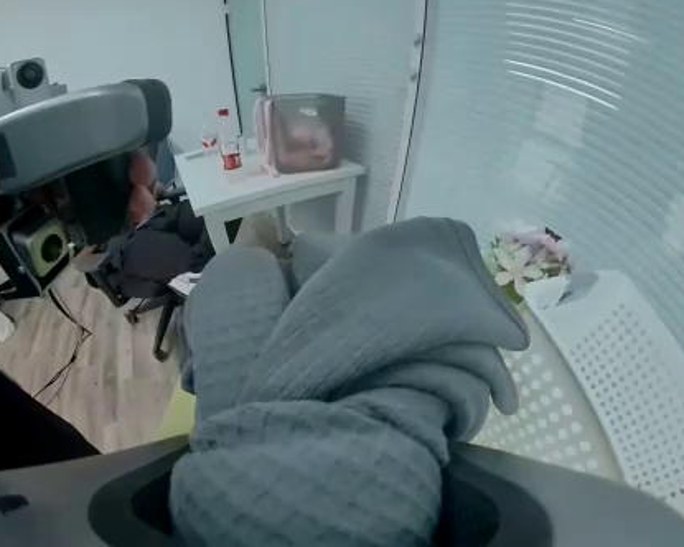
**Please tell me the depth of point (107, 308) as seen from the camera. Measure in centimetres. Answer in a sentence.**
From where the picture was taken, point (107, 308) is about 118.7 cm away.

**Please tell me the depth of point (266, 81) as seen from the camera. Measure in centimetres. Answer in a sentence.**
From where the picture was taken, point (266, 81) is about 132.9 cm away.

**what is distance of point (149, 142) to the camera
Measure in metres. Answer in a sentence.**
The z-distance from the camera to point (149, 142) is 0.075 m.

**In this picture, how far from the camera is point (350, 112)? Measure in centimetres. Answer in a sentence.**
The z-distance from the camera to point (350, 112) is 88.6 cm.

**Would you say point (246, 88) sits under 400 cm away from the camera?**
yes

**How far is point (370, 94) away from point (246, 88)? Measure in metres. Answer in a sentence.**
The real-world distance between point (370, 94) and point (246, 88) is approximately 1.477 m.

